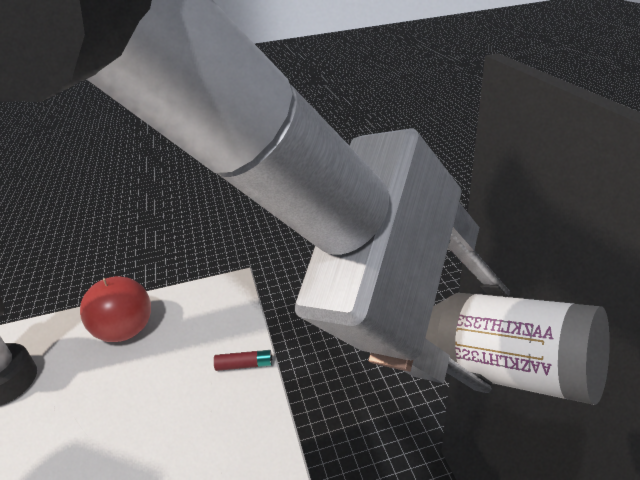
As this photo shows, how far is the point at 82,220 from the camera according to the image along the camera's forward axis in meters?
2.225

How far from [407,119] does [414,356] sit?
9.209 feet

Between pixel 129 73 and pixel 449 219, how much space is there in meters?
0.170

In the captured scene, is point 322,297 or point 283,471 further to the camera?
point 283,471

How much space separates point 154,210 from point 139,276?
48.5cm

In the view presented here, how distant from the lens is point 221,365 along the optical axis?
1.854ft

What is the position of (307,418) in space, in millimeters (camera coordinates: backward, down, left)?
(-1297, 465, 33)

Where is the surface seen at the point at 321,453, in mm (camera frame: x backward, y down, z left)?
(-1213, 520, -4)

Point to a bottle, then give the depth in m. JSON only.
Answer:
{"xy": [526, 343], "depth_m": 0.303}

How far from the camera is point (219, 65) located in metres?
0.143

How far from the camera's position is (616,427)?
57.6 centimetres

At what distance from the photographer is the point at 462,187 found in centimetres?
220.9

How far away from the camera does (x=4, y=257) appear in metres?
2.027

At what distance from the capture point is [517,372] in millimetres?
309

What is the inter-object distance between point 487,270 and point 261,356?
1.048ft

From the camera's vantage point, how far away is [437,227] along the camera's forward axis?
24.3 centimetres

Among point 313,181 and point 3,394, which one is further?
point 3,394

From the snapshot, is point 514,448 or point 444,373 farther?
point 514,448
